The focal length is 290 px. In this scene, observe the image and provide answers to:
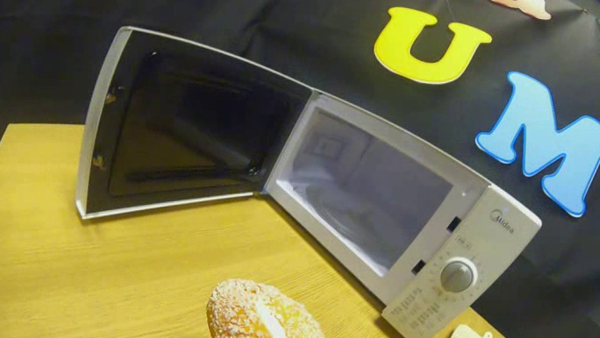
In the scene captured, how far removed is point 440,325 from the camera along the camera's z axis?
264mm

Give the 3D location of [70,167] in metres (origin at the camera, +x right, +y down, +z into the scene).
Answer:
(-0.358, -0.026, 0.349)

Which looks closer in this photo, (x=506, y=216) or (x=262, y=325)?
(x=262, y=325)

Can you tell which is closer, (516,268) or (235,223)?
(235,223)

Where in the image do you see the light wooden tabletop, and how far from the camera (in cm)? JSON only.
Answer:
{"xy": [96, 266], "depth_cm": 21.6}

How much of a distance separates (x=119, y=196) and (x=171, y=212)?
98 millimetres

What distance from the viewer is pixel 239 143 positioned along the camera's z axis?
421mm

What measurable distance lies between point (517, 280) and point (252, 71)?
741mm

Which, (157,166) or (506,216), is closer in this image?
(506,216)

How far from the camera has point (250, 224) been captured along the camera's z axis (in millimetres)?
430

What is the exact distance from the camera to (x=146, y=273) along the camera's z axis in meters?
0.243

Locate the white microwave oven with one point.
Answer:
(408, 213)

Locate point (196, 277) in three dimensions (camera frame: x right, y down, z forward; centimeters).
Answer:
(-11.2, 13.0, 27.1)

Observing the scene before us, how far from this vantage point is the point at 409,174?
37.3 cm

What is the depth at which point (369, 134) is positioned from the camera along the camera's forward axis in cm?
41.9

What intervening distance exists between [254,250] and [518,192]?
2.072ft

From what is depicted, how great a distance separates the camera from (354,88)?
83.7cm

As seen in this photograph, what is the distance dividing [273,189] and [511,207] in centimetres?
39.2

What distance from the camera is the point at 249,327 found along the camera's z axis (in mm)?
106
